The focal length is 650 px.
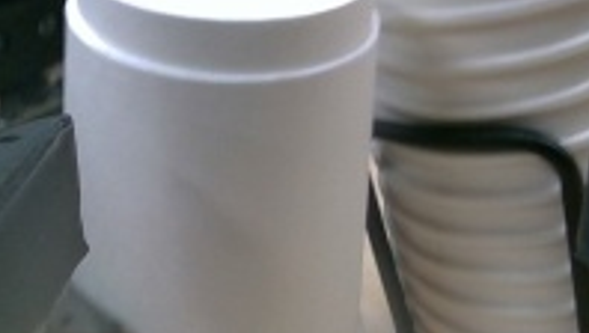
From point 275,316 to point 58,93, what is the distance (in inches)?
4.90

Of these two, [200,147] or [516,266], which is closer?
[200,147]

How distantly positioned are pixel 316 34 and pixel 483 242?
4.04 inches

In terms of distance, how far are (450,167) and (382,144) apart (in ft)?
0.077

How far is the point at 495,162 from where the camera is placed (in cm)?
17.3

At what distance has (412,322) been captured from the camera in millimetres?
235

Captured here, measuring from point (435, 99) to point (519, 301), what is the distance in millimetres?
68

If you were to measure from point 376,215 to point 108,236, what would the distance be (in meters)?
0.112

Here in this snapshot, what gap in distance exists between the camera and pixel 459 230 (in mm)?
188

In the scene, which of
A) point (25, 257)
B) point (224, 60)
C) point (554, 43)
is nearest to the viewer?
point (25, 257)

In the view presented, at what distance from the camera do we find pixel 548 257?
0.606 ft

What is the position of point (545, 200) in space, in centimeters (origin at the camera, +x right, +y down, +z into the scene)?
(6.7, 0.9, 17.6)

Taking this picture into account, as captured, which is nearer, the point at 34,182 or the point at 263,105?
the point at 34,182

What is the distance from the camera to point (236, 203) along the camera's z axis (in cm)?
11.9

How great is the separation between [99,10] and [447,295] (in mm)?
142

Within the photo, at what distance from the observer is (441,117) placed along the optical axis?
17.0 cm

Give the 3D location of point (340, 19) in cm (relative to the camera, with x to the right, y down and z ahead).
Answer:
(0.8, -2.6, 11.1)

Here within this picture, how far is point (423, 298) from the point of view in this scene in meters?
0.217

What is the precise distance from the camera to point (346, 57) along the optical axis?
4.52 inches

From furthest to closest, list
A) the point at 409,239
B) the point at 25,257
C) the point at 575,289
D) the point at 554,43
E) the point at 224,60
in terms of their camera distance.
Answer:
the point at 409,239, the point at 575,289, the point at 554,43, the point at 224,60, the point at 25,257

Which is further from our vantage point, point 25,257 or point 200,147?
point 200,147

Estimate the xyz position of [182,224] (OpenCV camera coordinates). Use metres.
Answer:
(-0.021, 0.011, 0.121)

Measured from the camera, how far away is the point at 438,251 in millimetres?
198
